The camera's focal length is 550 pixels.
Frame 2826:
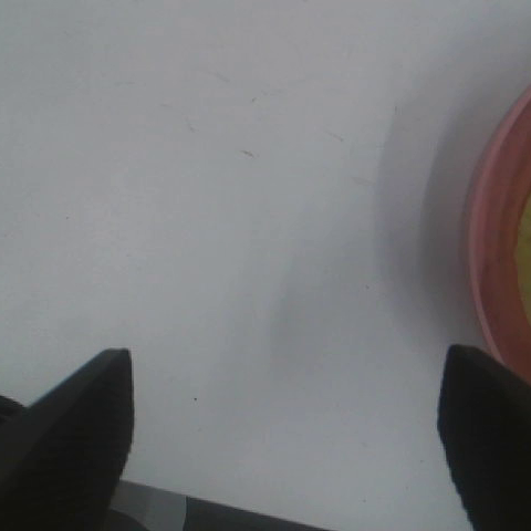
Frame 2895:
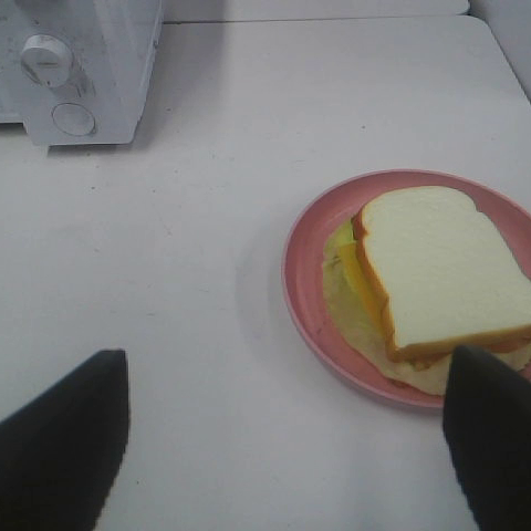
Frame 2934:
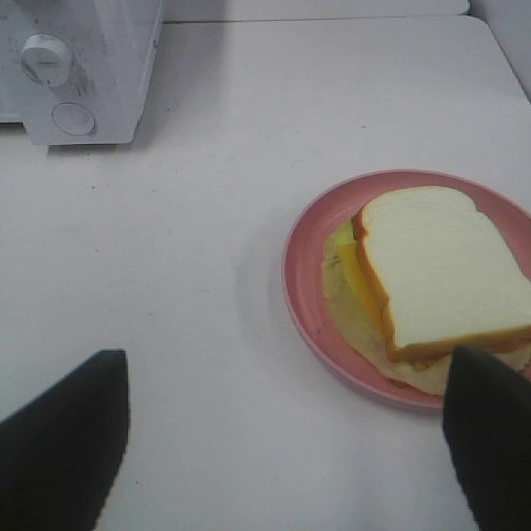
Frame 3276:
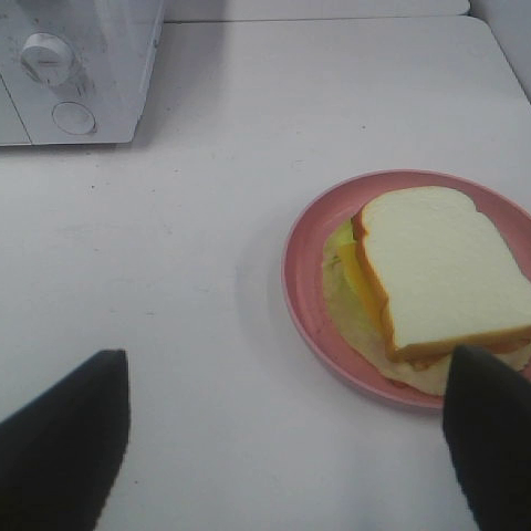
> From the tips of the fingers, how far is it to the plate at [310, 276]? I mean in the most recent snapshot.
11.7 inches in a straight line.
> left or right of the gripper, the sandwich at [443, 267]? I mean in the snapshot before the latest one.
Right.
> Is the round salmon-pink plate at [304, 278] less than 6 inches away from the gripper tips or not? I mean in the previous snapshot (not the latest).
no
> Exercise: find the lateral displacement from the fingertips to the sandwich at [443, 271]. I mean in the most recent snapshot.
4.3 inches right or so.
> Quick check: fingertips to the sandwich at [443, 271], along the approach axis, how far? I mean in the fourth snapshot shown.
9.3 inches along the approach axis.
